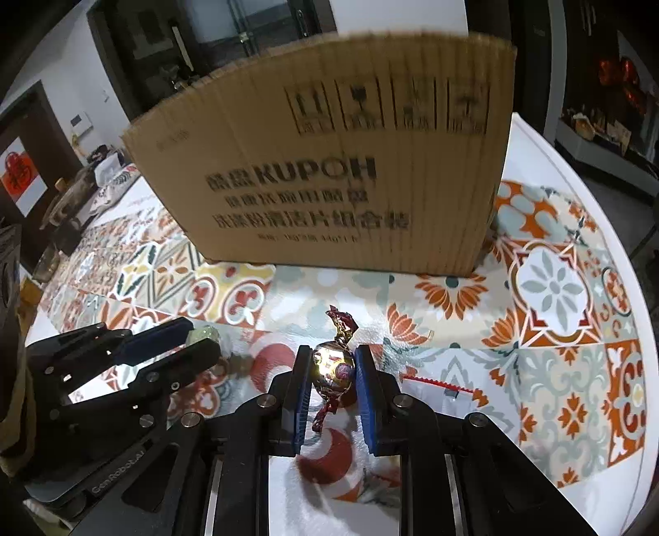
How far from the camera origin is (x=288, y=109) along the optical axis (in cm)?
8.9

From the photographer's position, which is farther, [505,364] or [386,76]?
[505,364]

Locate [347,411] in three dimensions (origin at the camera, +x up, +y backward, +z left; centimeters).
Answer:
(-7.4, -13.4, -0.8)

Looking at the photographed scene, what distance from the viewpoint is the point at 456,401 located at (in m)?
0.122

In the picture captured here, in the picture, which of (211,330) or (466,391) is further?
(211,330)

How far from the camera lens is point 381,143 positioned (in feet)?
0.314

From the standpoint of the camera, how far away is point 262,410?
0.070 metres

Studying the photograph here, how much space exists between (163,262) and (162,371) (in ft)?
0.677

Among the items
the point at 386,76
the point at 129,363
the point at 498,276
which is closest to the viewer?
the point at 386,76

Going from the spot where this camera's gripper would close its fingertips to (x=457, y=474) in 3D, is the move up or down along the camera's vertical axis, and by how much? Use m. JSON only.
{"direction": "down", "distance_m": 0.018}

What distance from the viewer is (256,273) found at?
0.208 metres

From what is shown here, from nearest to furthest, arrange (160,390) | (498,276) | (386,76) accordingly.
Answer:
(386,76)
(160,390)
(498,276)

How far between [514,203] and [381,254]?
16.4 cm

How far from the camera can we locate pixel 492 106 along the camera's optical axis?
0.065m

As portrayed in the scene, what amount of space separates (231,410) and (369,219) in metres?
0.149

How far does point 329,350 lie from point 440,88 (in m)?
0.118

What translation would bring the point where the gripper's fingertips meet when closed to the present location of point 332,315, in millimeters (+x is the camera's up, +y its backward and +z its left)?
(19, -12, 2)

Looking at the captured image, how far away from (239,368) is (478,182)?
182 mm

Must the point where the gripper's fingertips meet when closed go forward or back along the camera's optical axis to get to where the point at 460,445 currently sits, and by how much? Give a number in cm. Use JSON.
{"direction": "back", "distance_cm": 7.2}

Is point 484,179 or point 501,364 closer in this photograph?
point 484,179

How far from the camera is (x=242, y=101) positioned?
0.087 metres

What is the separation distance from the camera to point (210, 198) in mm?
149

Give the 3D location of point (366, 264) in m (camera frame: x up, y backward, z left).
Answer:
(0.014, -0.177, -0.023)

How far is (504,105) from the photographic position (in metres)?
0.063

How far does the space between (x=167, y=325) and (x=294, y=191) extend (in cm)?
11.4

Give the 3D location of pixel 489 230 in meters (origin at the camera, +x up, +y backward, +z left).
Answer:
(0.046, -0.185, -0.134)

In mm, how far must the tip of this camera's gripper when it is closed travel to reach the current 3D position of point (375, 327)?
42
